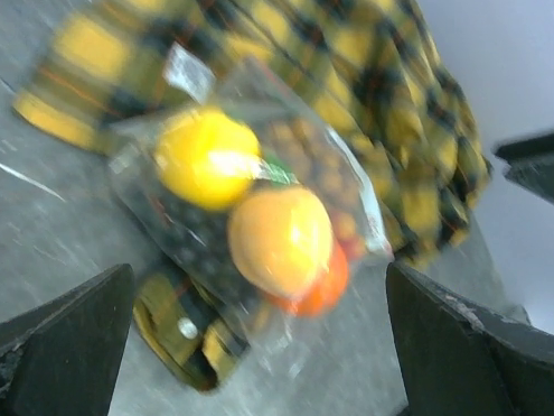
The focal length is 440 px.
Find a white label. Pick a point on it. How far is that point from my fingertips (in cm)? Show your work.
Where the fingertips would meet: at (257, 268), depth ≈ 14.9 cm
White label: at (186, 73), depth ≈ 42.5 cm
Forward = object depth - fingertip depth = 42.5 - 14.9 = 27.6 cm
Right of the fingertips ≈ -7.4 cm
Down from the fingertips ≈ -15.4 cm
Distance = sqrt(forward^2 + right^2 + down^2) = sqrt(27.6^2 + (-7.4)^2 + (-15.4)^2) = 32.5 cm
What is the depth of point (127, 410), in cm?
30.2
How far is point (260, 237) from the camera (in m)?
0.304
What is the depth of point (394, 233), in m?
0.505
